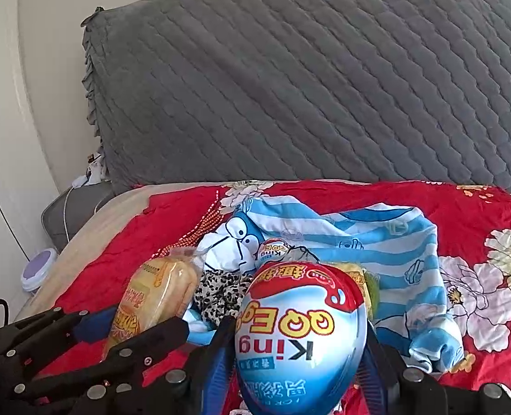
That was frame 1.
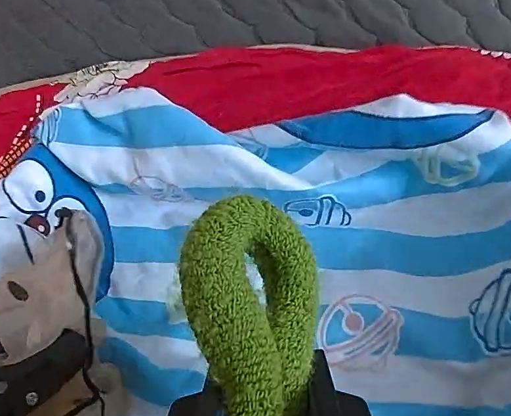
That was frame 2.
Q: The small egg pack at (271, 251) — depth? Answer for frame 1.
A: About 347 mm.
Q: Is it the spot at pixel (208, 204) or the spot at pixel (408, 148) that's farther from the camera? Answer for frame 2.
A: Looks like the spot at pixel (208, 204).
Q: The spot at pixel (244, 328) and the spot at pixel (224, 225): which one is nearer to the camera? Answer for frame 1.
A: Closer: the spot at pixel (244, 328)
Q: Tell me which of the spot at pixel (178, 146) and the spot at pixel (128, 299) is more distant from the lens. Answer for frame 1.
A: That would be the spot at pixel (178, 146).
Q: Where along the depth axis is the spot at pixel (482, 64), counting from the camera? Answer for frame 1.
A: Maybe 400 mm.
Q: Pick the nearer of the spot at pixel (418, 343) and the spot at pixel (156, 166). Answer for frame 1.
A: The spot at pixel (418, 343), I think.
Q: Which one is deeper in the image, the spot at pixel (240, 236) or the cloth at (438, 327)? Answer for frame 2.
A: The cloth at (438, 327) is deeper.
